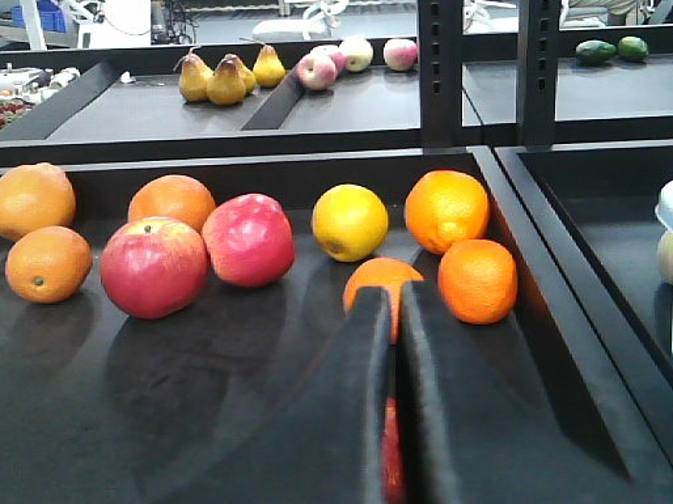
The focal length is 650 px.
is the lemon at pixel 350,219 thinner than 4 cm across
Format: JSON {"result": false}
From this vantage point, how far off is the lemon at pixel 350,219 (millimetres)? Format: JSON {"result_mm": 671}
